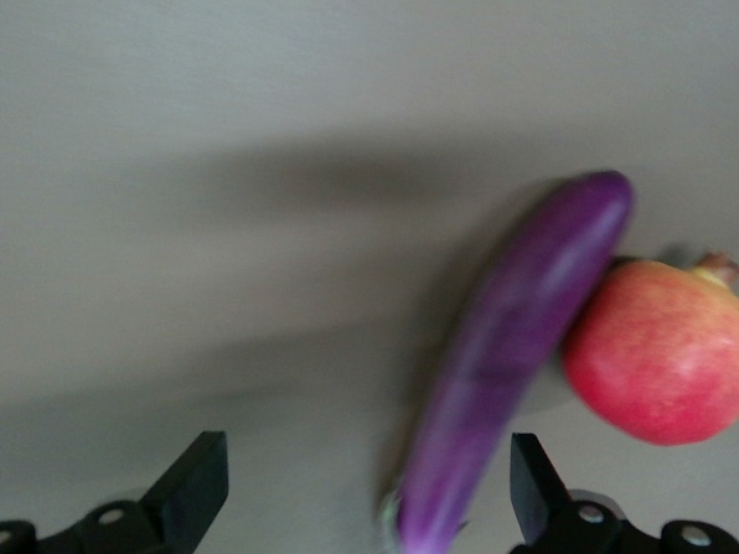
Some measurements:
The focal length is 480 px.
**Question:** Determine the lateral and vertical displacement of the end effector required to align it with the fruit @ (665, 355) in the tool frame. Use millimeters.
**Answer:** To center the fruit @ (665, 355) on the tool axis, the gripper moves 114 mm right and 24 mm up.

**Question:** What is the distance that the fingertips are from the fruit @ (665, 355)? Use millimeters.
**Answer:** 119 mm away.

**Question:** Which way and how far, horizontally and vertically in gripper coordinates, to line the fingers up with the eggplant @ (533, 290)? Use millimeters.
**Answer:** It's 62 mm right and 49 mm up in the gripper's frame.

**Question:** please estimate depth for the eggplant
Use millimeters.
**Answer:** That's 187 mm.

